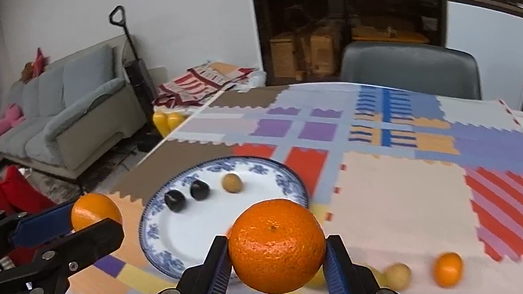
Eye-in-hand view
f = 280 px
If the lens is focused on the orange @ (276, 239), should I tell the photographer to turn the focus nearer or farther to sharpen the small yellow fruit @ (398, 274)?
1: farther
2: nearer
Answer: 1
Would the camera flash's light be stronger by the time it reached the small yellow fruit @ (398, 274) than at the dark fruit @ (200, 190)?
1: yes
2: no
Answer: 1
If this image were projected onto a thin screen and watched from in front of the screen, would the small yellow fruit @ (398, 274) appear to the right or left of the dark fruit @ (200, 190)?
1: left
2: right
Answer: 2
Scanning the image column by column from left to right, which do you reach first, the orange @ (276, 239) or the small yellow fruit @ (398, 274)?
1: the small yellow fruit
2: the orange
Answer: 2
